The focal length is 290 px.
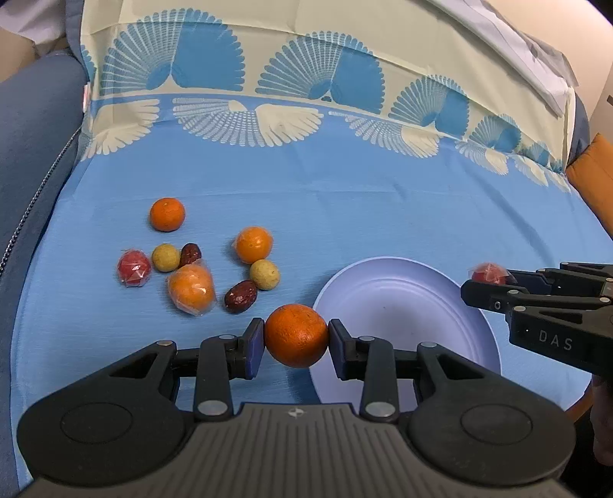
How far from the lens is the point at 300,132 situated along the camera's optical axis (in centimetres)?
44.9

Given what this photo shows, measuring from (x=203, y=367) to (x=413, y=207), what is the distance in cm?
38.2

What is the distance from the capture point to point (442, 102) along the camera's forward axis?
568 millimetres

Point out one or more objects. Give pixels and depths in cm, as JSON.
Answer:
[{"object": "orange", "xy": [295, 335], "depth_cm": 13.5}, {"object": "plate", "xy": [402, 302], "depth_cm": 27.1}]

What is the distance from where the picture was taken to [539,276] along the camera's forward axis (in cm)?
15.0

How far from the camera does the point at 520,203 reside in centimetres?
49.9

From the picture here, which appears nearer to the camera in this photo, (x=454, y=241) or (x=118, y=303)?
(x=118, y=303)

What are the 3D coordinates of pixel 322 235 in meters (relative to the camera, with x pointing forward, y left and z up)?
(0.316, -0.026, 0.023)

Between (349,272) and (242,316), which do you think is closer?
(242,316)

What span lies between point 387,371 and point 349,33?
1.924ft

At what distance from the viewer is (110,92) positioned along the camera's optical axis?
0.348 metres

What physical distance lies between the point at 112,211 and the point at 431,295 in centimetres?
36.7

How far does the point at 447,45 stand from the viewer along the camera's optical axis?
18.30 inches

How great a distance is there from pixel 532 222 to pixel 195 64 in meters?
0.729

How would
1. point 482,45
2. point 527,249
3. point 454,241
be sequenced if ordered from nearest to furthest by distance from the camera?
point 454,241
point 527,249
point 482,45

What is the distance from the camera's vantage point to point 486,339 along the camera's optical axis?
0.777 feet

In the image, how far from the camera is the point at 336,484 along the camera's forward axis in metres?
0.038

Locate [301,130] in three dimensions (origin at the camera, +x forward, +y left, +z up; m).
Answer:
(0.455, -0.005, 0.216)
